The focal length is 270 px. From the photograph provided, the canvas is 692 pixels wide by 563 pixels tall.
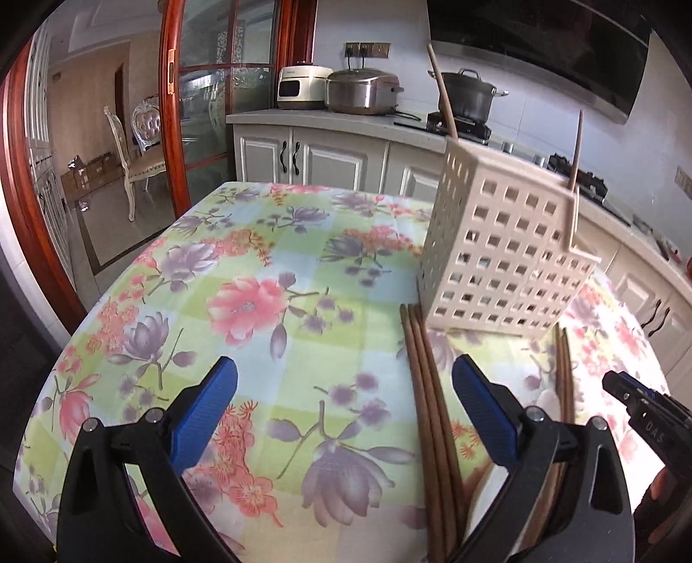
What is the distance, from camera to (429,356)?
20.0cm

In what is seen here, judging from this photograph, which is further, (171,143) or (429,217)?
(171,143)

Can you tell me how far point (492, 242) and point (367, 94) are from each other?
0.975 m

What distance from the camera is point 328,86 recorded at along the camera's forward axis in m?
0.860

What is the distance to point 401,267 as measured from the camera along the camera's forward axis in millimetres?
292

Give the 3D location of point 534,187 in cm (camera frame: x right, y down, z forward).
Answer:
(12.0, -6.2, 12.9)

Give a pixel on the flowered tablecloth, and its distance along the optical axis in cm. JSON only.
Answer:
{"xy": [268, 269], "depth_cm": 27.1}

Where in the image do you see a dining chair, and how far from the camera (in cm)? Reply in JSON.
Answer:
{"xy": [144, 144], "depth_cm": 206.4}

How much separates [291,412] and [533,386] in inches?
7.98

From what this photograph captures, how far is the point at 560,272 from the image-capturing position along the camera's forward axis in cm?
16.4

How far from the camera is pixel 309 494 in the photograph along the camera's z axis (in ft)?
0.392

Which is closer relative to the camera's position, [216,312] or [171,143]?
[216,312]

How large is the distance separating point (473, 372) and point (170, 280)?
285mm

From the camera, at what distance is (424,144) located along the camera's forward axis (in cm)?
62.2

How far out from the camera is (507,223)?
150mm

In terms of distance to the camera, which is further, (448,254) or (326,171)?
(326,171)

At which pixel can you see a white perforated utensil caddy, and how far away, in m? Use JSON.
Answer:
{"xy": [506, 256], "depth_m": 0.166}

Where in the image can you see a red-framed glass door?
(203, 113)

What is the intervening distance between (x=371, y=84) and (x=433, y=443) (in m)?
1.094

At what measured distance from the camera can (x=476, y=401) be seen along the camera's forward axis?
85 millimetres

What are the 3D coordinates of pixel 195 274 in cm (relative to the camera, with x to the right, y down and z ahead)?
(-16.1, -1.1, 25.5)
